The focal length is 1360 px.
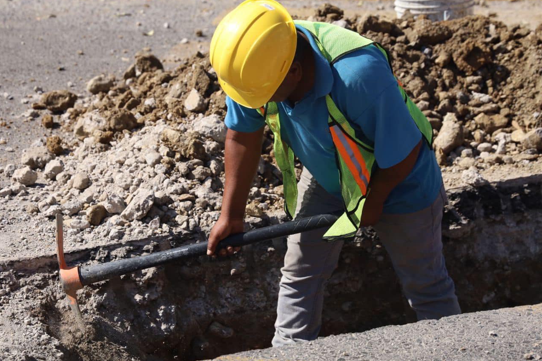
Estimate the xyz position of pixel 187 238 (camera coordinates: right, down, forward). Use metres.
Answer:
(-0.43, 0.30, 6.97)

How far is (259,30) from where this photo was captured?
4.55m

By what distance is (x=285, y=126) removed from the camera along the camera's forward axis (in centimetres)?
538

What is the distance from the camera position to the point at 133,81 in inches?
375

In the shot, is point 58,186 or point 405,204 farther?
point 58,186

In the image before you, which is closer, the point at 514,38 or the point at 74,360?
the point at 74,360

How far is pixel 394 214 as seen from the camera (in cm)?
564

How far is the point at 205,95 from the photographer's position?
330 inches

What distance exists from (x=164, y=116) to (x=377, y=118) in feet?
12.5

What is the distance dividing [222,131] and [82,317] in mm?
1778

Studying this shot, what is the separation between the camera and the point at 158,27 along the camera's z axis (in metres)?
12.7

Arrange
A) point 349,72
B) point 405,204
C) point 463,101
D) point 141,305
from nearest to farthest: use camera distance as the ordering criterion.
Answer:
point 349,72 → point 405,204 → point 141,305 → point 463,101

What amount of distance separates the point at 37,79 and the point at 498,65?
3626 mm

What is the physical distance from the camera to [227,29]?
4.64 m

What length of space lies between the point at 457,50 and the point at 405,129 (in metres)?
4.35

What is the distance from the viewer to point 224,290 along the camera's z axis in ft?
24.1

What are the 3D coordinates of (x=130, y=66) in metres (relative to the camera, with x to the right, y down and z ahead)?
(-0.99, -0.81, 9.64)

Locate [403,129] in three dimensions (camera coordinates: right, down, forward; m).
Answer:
(0.46, -0.18, 4.74)

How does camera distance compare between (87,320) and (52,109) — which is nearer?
(87,320)

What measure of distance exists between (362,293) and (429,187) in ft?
7.96

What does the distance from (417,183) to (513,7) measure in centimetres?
765

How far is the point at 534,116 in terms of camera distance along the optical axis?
8536 mm

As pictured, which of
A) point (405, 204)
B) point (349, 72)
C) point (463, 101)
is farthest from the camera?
point (463, 101)
